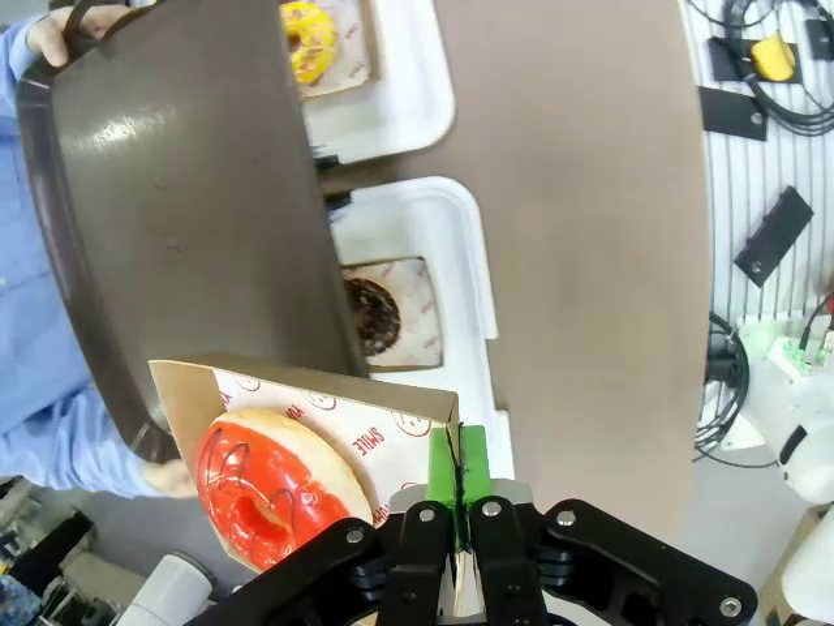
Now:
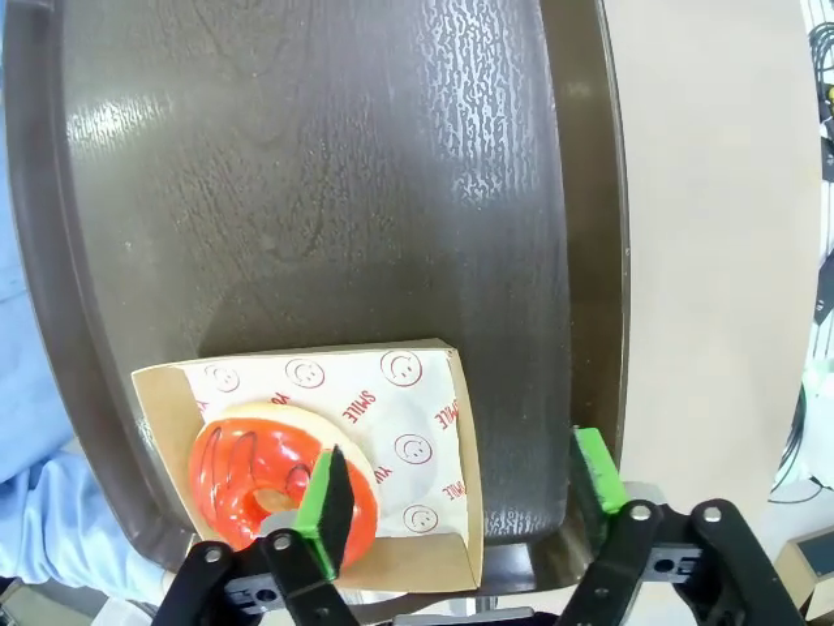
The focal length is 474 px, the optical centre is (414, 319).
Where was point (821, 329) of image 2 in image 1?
[765, 290]
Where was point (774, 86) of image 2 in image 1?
[638, 58]
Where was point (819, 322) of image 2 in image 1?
[758, 284]
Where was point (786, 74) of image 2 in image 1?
[654, 44]
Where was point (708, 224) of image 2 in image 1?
[569, 196]
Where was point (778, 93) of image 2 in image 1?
[644, 63]
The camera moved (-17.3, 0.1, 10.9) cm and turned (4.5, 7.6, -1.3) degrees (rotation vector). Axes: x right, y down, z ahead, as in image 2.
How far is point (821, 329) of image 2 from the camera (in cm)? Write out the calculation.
In image 1: (765, 290)
Lens distortion: too large to triangulate
Estimated depth ≈ 52.3 cm
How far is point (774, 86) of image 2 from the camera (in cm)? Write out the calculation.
In image 1: (638, 58)
Lens distortion: too large to triangulate
Estimated depth ≈ 32.0 cm
